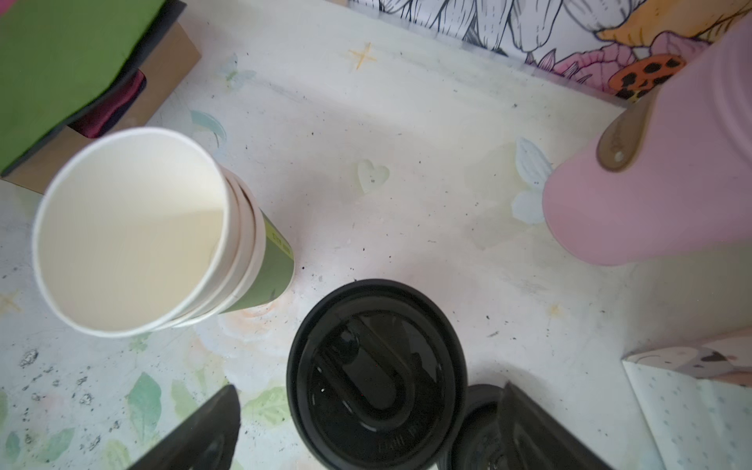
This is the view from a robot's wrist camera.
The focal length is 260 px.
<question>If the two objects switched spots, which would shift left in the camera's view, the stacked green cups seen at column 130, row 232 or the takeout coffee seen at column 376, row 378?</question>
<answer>the takeout coffee</answer>
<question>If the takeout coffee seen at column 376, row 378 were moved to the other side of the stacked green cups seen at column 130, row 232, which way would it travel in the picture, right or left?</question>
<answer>left</answer>
